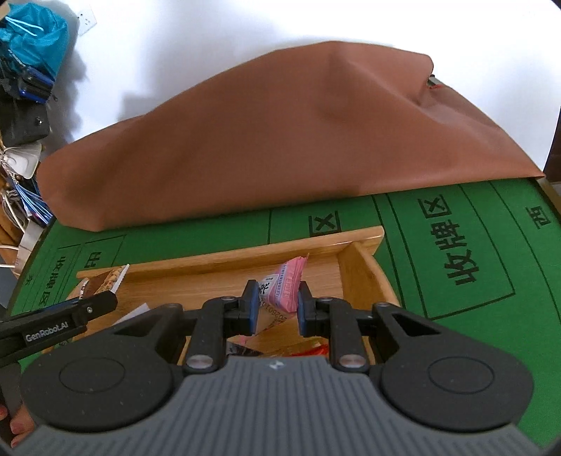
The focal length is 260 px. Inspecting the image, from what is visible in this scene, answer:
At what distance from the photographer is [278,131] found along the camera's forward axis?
0.314 metres

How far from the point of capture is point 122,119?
0.761m

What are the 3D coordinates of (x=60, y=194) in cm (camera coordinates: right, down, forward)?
(-38.0, -5.0, 34.3)

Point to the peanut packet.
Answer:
[109,281]

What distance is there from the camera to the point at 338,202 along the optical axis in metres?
0.288

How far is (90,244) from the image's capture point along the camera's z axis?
37.1 cm

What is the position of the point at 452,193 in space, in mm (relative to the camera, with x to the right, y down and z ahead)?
(199, -33, 248)

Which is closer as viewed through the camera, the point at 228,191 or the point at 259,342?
the point at 259,342

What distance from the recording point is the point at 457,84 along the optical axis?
1.961ft

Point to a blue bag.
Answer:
(32, 39)

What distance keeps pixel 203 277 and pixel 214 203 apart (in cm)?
10.1

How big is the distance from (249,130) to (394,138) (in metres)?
0.178

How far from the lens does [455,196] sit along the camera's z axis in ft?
0.803

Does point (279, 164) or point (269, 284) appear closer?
point (269, 284)

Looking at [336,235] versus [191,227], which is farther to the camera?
[191,227]

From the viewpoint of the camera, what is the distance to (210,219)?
32.4cm

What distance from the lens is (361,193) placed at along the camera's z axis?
0.911 feet

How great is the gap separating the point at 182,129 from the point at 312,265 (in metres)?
0.248

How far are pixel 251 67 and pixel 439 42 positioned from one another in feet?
2.042
